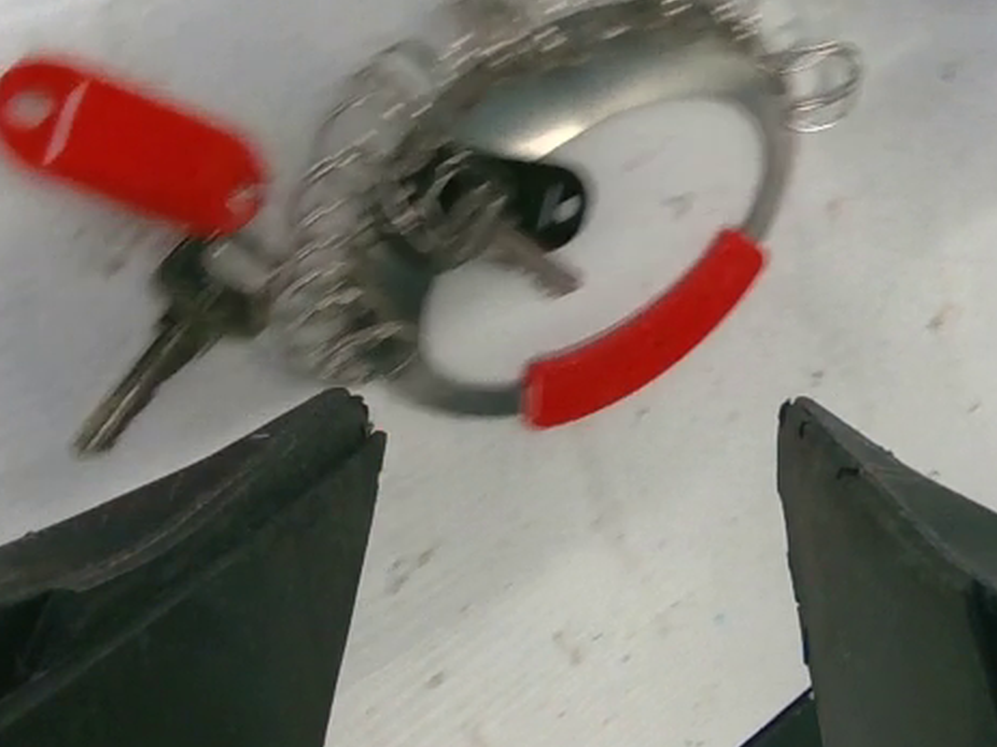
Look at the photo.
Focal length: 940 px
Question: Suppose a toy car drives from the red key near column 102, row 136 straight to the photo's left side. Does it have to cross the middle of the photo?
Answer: no

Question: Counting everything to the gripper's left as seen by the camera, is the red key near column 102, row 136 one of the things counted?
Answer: yes

